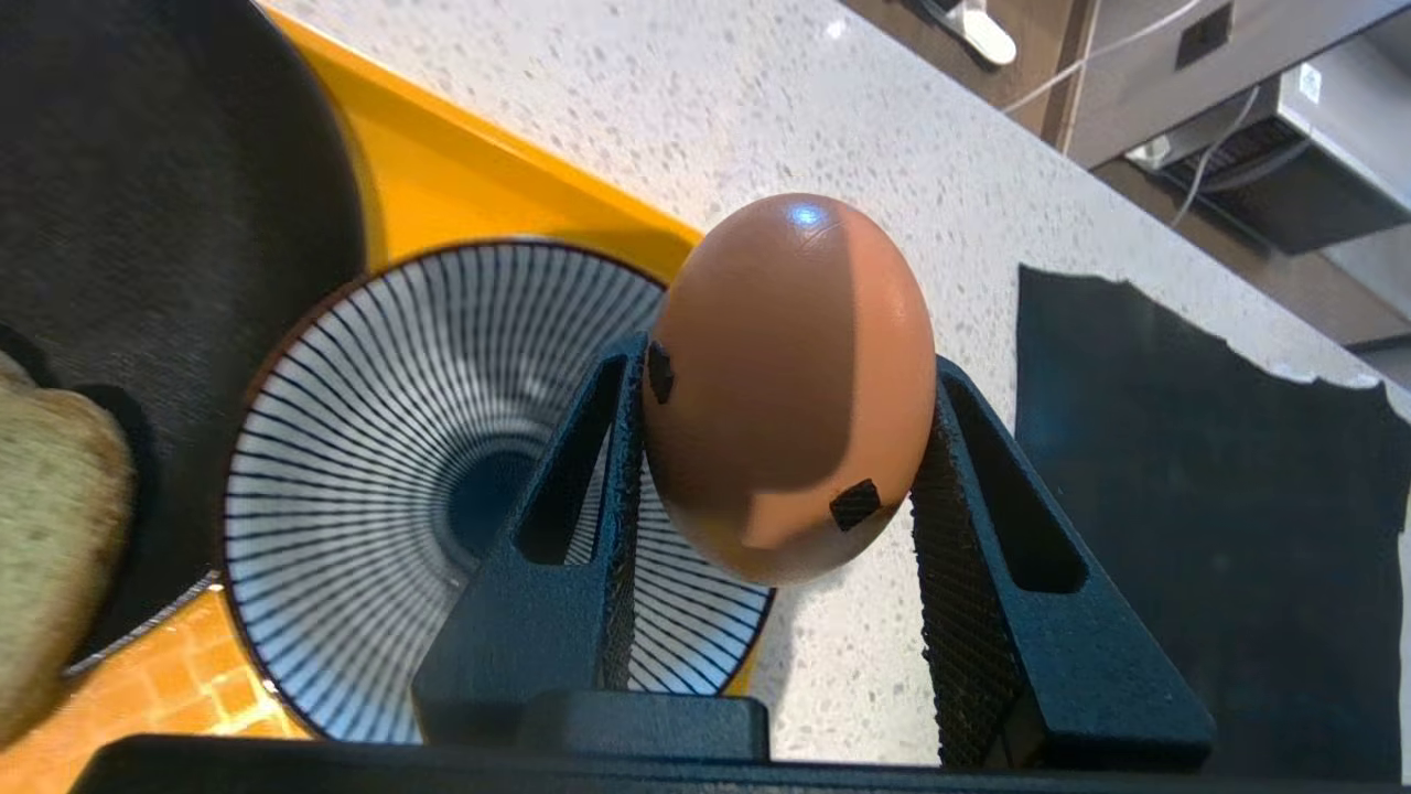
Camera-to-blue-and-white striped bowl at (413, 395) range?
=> 17.3 centimetres
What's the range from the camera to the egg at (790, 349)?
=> 8.9 centimetres
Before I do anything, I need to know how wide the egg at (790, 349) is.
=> 4.0 centimetres
